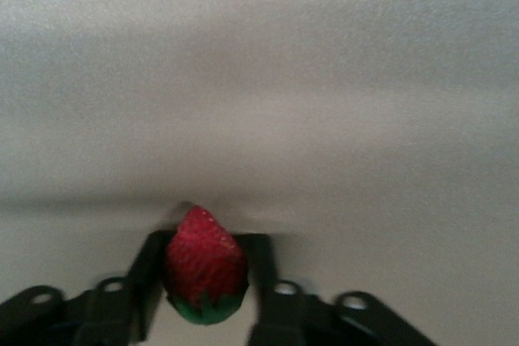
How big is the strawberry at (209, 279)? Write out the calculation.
True span ≈ 3.3 cm
Endpoints: (172, 239), (237, 308)
Apparent span = √((237 - 172)² + (308 - 239)²) = 95 px
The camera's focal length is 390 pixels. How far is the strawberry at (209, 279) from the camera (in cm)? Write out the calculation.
Distance from the camera = focal length · true span / apparent span = 390 · 3.3 / 95 = 13.5 cm
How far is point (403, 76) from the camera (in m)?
0.132
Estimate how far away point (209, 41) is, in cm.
13.1
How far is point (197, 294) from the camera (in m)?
0.129
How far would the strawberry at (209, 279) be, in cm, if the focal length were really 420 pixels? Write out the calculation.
Distance from the camera = focal length · true span / apparent span = 420 · 3.3 / 95 = 14.6 cm
